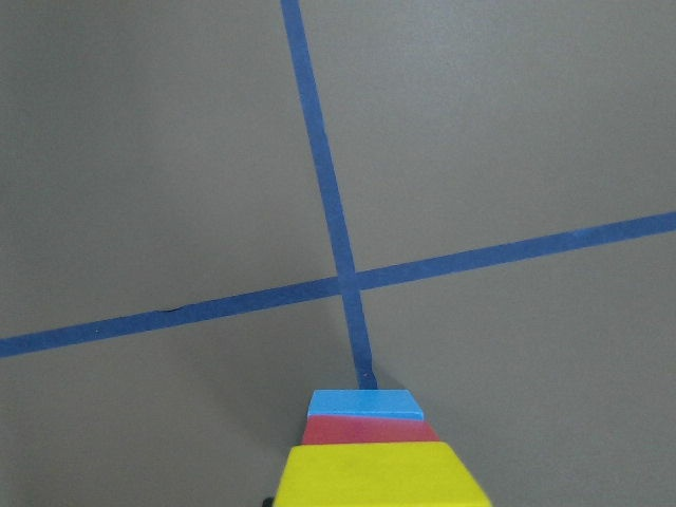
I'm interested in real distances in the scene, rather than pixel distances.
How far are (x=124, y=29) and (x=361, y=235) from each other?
0.17m

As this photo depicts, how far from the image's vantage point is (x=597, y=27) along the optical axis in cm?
26.5

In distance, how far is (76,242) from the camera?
26.4 cm

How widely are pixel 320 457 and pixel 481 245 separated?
0.15 meters

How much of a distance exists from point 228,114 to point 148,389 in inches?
6.03

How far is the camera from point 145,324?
0.26 metres

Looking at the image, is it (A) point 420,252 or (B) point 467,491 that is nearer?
(B) point 467,491

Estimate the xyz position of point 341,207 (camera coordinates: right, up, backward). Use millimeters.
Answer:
(2, 26, -263)

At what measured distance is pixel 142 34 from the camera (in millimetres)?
270

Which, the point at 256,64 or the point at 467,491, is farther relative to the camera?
the point at 256,64

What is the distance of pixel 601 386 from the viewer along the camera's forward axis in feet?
0.84

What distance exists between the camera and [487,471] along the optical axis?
25.4 centimetres

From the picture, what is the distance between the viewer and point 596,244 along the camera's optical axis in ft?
0.85

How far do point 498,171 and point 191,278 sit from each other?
0.569 ft

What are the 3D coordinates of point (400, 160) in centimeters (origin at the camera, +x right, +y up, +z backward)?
(3.4, 5.1, -26.4)

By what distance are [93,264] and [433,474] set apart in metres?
0.21

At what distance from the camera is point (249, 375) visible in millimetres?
259

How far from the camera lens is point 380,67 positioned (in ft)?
0.87

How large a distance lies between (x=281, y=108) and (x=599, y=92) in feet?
0.56

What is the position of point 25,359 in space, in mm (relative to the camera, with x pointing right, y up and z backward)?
(-167, -56, -262)
